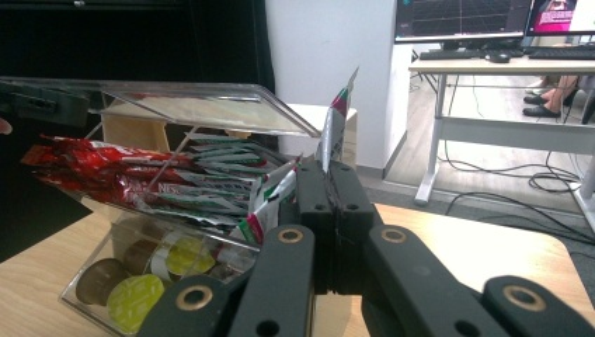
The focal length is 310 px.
What's the distance from my viewpoint to the point at 494,201? A rough figure will do.
About 65 inches
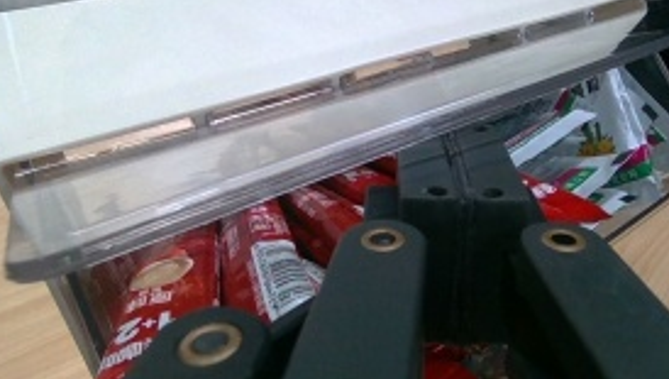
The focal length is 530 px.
What's the distance from my viewpoint to the point at 435,155? A rough figure will do.
About 4 inches
